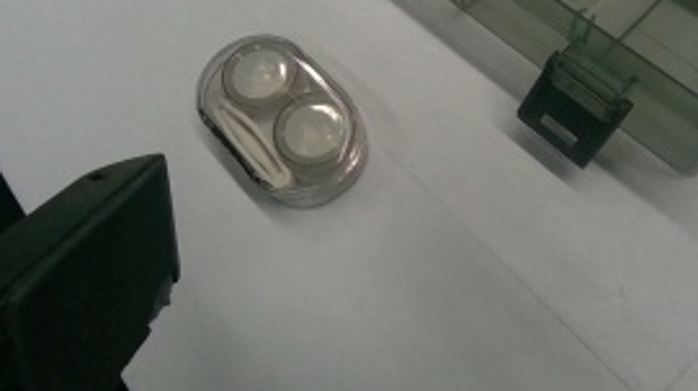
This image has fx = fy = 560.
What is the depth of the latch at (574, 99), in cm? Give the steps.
Actual size: about 2.6 cm
Endpoints: (542, 74), (615, 130)
Size in pixels = sqrt((615 - 542)^2 + (130 - 74)^2) = 92 px
Distance from the camera = focal length * actual size / size in pixels = 560 * 2.6 / 92 = 15.8 cm
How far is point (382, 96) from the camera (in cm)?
19.7
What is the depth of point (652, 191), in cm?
17.1
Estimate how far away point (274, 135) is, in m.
0.18
